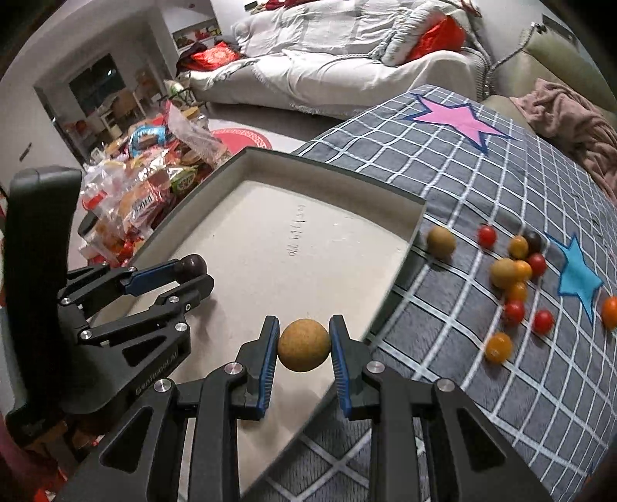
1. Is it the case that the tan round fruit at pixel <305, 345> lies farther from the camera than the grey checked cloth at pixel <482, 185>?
No.
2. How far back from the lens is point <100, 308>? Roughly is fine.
0.12 meters.
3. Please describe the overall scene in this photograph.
A black gripper holds a small round brown item above a shallow, light-coloured tray in a living space. Beside the tray, small red, orange, brown and dark round items and two star-shaped pieces lie on a grey checked cloth. A sofa with a pale cover and a pile of assorted packages are visible in the background.
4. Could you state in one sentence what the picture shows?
The picture shows a gripper holding a small round item over a tray, with more small round items scattered on a checked cloth nearby.
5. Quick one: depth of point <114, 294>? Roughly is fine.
0.13 meters.
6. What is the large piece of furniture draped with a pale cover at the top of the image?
It is a sofa.
